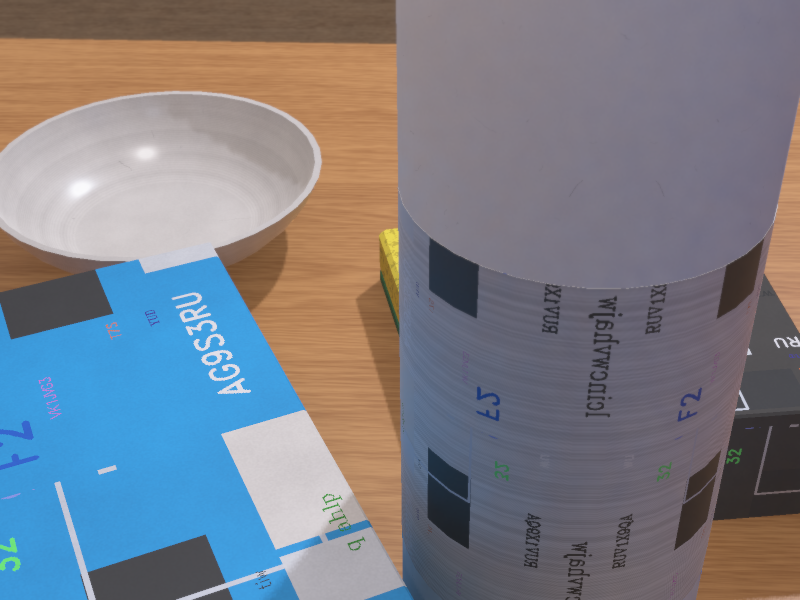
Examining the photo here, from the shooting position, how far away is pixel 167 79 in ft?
2.22

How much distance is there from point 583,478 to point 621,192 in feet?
0.26

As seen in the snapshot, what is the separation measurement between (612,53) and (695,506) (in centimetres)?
13.4

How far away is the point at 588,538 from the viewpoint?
0.29 meters

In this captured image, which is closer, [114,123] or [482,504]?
[482,504]

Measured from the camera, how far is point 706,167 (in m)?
0.24

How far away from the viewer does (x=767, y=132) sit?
24.1 centimetres

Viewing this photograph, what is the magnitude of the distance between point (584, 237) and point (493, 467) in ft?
0.23

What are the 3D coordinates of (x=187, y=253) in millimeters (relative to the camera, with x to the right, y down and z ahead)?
(-74, -16, 422)

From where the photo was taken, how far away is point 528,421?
274 millimetres

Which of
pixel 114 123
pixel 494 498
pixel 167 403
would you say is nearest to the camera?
pixel 494 498

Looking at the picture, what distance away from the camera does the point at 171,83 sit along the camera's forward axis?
673 millimetres

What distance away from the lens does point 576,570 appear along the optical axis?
0.30m

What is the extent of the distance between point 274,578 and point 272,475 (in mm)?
37

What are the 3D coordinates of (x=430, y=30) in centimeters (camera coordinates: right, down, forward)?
(0.6, -5.3, 23.7)

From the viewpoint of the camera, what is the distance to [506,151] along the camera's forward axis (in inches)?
9.34

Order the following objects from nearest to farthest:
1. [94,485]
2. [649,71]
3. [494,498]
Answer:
[649,71]
[494,498]
[94,485]

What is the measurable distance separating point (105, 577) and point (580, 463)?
0.12 meters

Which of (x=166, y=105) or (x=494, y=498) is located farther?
(x=166, y=105)

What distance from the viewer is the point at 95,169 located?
0.57 m

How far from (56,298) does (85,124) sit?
195mm

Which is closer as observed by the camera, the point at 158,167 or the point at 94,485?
the point at 94,485

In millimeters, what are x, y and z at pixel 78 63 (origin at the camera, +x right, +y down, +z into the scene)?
(-185, -136, 695)
